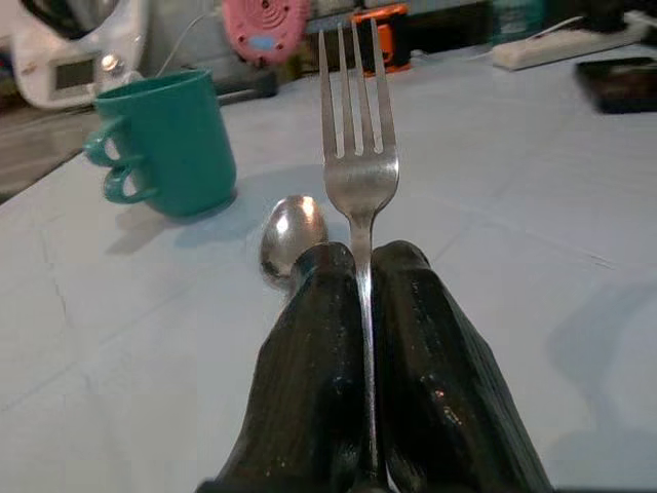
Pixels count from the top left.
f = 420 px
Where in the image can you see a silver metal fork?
(355, 157)
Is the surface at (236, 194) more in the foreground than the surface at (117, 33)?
Yes
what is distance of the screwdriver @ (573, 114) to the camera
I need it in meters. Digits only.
No screwdriver visible
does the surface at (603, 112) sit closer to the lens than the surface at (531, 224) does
No
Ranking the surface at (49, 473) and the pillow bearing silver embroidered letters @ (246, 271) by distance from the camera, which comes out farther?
Not in view
